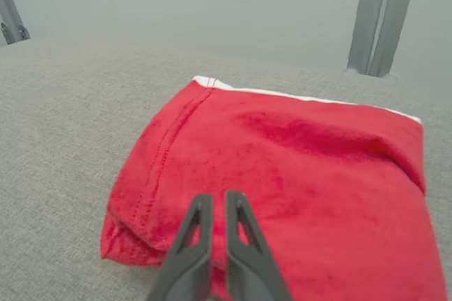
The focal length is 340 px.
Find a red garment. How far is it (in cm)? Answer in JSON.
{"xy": [320, 157], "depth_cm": 19.1}
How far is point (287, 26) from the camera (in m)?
0.65
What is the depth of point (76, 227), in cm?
21.6
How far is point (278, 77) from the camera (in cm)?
34.8
